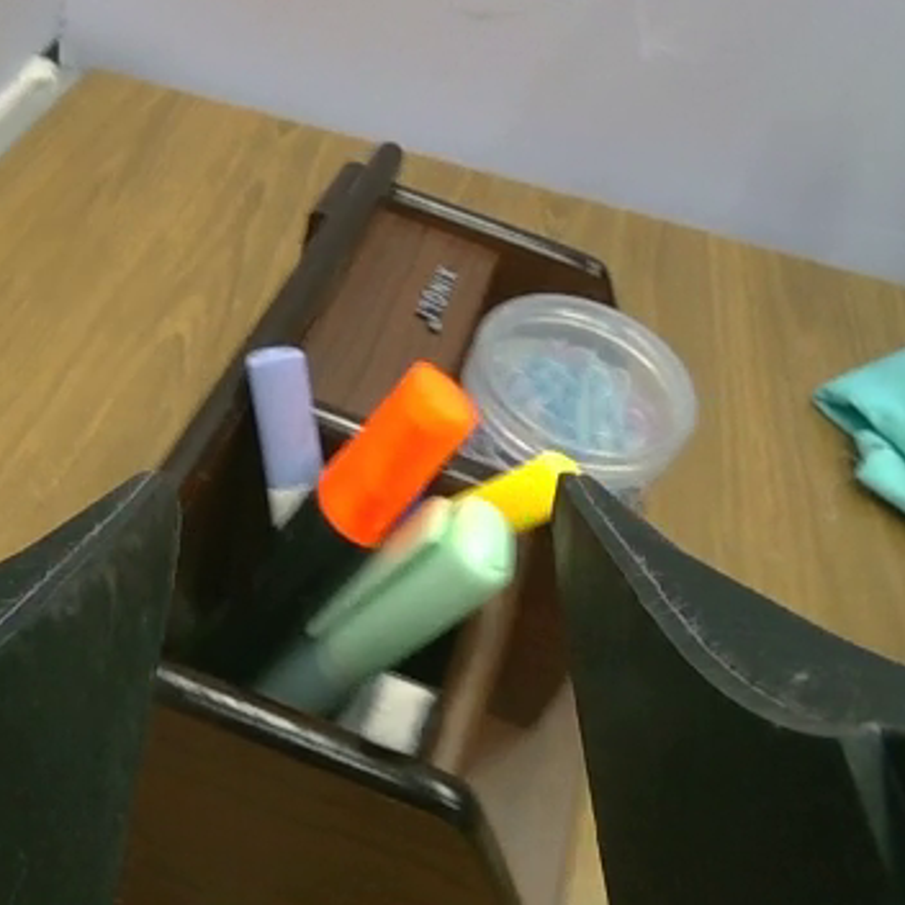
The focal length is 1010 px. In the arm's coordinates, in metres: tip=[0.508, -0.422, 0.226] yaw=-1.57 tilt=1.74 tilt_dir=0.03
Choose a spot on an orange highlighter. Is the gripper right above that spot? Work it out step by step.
Orange highlighter: at (397, 453)
Going straight down, the gripper lands at: (328, 713)
Gap right in the picture: about 0.008 m
Gap up in the picture: about 0.040 m
Picture right, in the arm's axes = (cos(yaw), sin(yaw)) = (cos(-1.57), sin(-1.57)) = (0.001, -1.000)
Picture up, in the arm's axes = (-sin(yaw), cos(yaw)) = (1.000, 0.001)
Move = gap right * picture right + gap up * picture up = 0.008 * (0.001, -1.000) + 0.040 * (1.000, 0.001) = (0.040, -0.008) m
Target = tip + move = (0.508, -0.422) + (0.040, -0.008) = (0.548, -0.430) m
Distance to move = sqrt(0.040^2 + (-0.008)^2) = 0.041 m
Lined up (within 0.02 m)? 0.041 >= 0.02, so no
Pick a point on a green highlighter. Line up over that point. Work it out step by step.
Green highlighter: at (415, 600)
Going straight down, the gripper lands at: (328, 713)
Gap right in the picture: about 0.015 m
Gap up in the picture: about 0.020 m
Picture right, in the arm's axes = (cos(yaw), sin(yaw)) = (cos(-1.57), sin(-1.57)) = (0.001, -1.000)
Picture up, in the arm's axes = (-sin(yaw), cos(yaw)) = (1.000, 0.001)
Move = gap right * picture right + gap up * picture up = 0.015 * (0.001, -1.000) + 0.020 * (1.000, 0.001) = (0.020, -0.015) m
Target = tip + move = (0.508, -0.422) + (0.020, -0.015) = (0.528, -0.437) m
Distance to move = sqrt(0.020^2 + (-0.015)^2) = 0.025 m
Lined up to begin with (within 0.02 m)? 0.025 >= 0.02, so no
